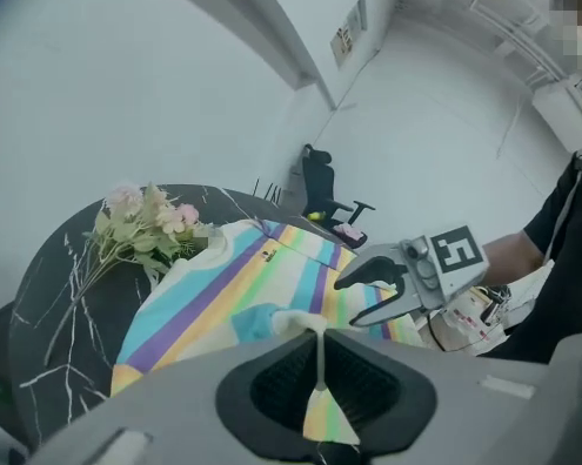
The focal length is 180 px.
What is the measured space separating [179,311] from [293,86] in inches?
57.72

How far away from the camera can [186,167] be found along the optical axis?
809 mm

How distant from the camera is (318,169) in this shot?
1670 mm

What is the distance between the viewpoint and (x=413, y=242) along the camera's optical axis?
0.196 metres

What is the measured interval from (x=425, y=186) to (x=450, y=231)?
1.962m

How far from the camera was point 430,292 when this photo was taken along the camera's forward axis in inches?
6.83

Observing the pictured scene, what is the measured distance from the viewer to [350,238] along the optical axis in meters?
1.428

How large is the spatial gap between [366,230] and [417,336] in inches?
68.98

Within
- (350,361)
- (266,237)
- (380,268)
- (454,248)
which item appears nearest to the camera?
(350,361)

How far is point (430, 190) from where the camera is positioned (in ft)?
5.170

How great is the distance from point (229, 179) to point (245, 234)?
34.28 inches

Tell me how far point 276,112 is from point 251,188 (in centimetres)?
61.2

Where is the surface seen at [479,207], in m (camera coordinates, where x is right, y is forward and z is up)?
(2.142, 1.386, 0.331)

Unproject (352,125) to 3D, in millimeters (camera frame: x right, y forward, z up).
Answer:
(619, 1672, 1159)

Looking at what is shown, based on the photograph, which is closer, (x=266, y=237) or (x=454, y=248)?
(x=454, y=248)

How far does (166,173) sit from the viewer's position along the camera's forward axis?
72.4 cm

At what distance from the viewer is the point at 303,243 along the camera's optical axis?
0.466m

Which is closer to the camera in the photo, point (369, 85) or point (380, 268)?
point (380, 268)

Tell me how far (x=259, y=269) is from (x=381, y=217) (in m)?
1.871

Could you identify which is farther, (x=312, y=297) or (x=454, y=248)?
(x=312, y=297)

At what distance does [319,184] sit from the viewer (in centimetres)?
166.7

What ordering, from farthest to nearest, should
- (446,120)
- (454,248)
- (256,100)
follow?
1. (446,120)
2. (256,100)
3. (454,248)

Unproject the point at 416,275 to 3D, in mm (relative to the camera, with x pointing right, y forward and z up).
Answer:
(163, 194, -56)
